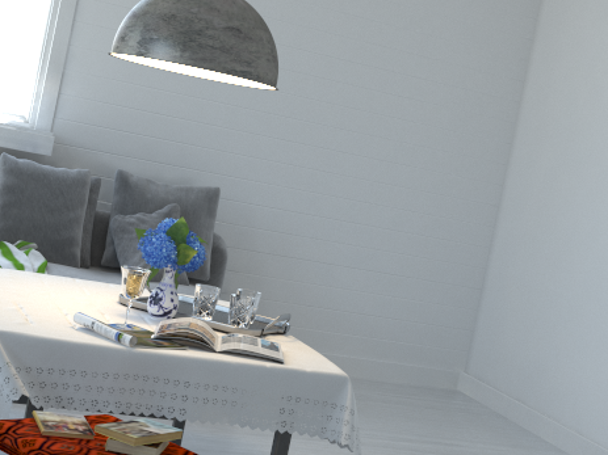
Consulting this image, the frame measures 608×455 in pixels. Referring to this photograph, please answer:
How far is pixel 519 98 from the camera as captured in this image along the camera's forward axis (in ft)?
26.2

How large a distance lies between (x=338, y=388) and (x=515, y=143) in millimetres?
4575

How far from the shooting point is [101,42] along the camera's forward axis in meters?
7.10

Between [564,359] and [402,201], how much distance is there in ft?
5.24

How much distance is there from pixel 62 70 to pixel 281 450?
156 inches

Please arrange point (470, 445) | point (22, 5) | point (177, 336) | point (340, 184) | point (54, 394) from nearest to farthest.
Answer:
point (54, 394) < point (177, 336) < point (470, 445) < point (22, 5) < point (340, 184)

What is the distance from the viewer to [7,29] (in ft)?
23.0

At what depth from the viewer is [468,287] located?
8042 millimetres

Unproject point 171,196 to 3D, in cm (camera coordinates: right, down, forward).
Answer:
(-77, -19, 690)

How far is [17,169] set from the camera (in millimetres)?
6484

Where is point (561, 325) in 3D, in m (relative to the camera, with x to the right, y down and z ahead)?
(1.57, 0.60, 7.01)

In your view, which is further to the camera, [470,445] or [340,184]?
[340,184]

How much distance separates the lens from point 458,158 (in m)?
7.91

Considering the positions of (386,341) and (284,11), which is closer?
(284,11)

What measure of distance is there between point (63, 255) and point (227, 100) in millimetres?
1554

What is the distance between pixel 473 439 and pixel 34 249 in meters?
2.63

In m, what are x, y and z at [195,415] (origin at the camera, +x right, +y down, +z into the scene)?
(-0.32, 0.56, 3.54)

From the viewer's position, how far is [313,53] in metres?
7.51

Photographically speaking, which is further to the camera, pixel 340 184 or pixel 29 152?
pixel 340 184

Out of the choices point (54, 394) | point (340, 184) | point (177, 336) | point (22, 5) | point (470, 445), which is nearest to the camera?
point (54, 394)

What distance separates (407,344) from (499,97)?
5.94 feet

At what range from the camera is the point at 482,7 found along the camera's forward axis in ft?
25.7

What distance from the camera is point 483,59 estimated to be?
25.8 feet
